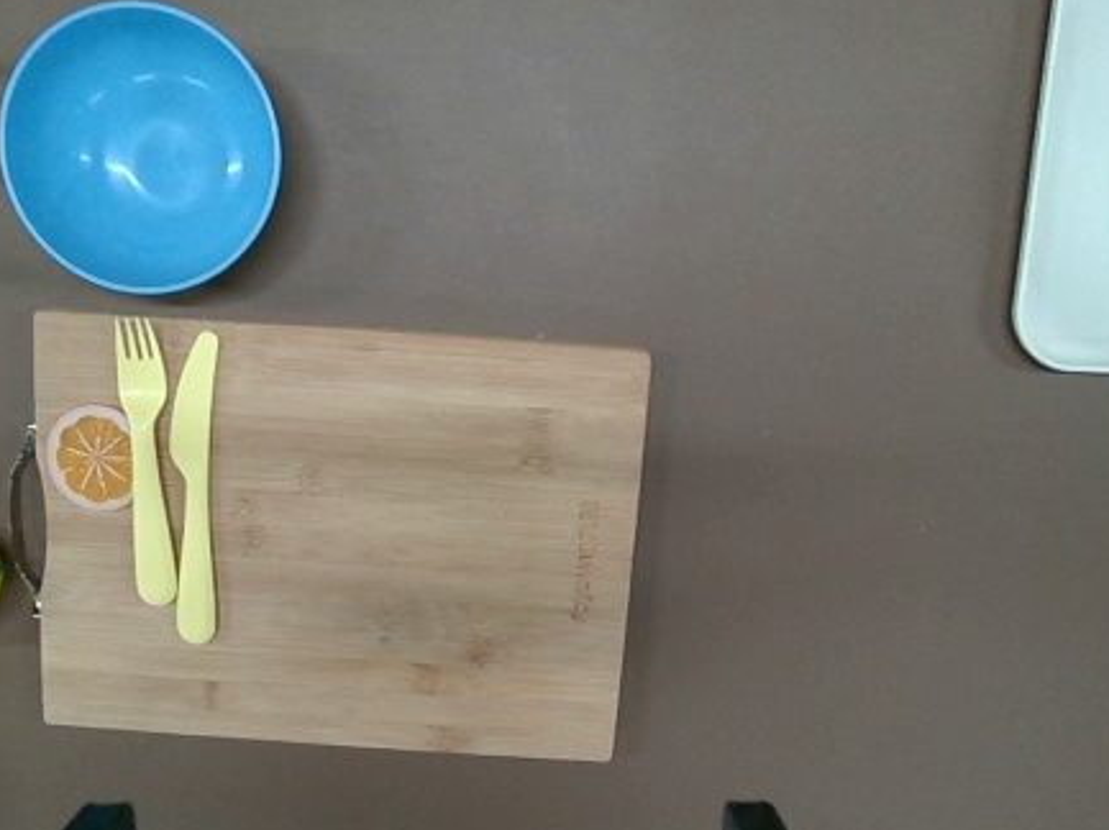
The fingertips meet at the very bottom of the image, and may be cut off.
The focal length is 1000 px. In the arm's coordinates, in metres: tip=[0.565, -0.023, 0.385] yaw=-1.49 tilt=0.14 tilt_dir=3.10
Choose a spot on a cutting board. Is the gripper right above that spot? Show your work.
Cutting board: at (426, 495)
Spot straight below the gripper: (486, 410)
Gap right in the picture ≈ -0.034 m
Gap up in the picture ≈ -0.046 m
Picture right, in the arm's axes = (cos(yaw), sin(yaw)) = (cos(-1.49), sin(-1.49)) = (0.081, -0.997)
Picture up, in the arm's axes = (-sin(yaw), cos(yaw)) = (0.997, 0.081)
Move = gap right × picture right + gap up × picture up = -0.034 × (0.081, -0.997) + (-0.046) × (0.997, 0.081) = (-0.049, 0.030) m
Goal = tip + move = (0.565, -0.023) + (-0.049, 0.030) = (0.516, 0.007) m
Length of the move = √((-0.049)² + 0.030²) = 0.057 m
Lined up (within 0.02 m)? 0.057 ≥ 0.02, so no
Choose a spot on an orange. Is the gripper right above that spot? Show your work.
Orange: at (90, 449)
Spot straight below the gripper: (486, 410)
Gap right in the picture ≈ -0.214 m
Gap up in the picture ≈ -0.017 m
Picture right, in the arm's axes = (cos(yaw), sin(yaw)) = (cos(-1.49), sin(-1.49)) = (0.081, -0.997)
Picture up, in the arm's axes = (-sin(yaw), cos(yaw)) = (0.997, 0.081)
Move = gap right × picture right + gap up × picture up = -0.214 × (0.081, -0.997) + (-0.017) × (0.997, 0.081) = (-0.034, 0.212) m
Goal = tip + move = (0.565, -0.023) + (-0.034, 0.212) = (0.531, 0.189) m
Length of the move = √((-0.034)² + 0.212²) = 0.215 m
Lined up (within 0.02 m)? 0.215 ≥ 0.02, so no
